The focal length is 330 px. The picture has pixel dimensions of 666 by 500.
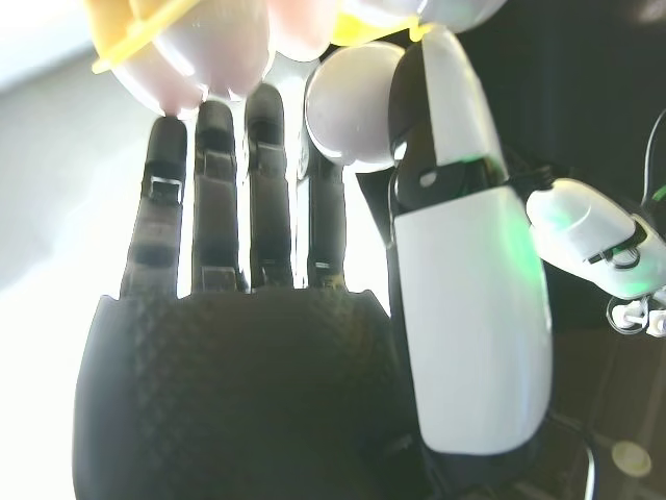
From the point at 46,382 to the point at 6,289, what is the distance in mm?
97

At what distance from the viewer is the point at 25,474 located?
312 millimetres

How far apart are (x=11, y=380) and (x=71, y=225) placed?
0.153 meters

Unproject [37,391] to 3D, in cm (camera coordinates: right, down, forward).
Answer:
(-28.3, 12.5, 29.8)

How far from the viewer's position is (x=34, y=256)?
274 mm

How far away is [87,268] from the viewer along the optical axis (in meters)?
0.296

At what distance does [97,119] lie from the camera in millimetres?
281

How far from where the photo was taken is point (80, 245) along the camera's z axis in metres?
0.290

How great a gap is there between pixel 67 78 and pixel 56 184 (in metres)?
0.090

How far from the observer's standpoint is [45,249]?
27.7 cm

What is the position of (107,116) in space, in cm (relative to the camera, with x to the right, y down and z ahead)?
(-20.4, -12.8, 28.5)

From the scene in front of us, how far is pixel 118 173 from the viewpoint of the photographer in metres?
0.296

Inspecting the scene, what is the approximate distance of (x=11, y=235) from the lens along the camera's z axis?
10.34 inches

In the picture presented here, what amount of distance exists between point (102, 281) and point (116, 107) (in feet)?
0.524

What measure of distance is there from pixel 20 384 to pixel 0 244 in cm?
13.2

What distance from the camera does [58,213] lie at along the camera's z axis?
0.909 feet

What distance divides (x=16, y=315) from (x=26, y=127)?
0.160 metres

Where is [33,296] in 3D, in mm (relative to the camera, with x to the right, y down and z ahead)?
(-266, 32, 279)
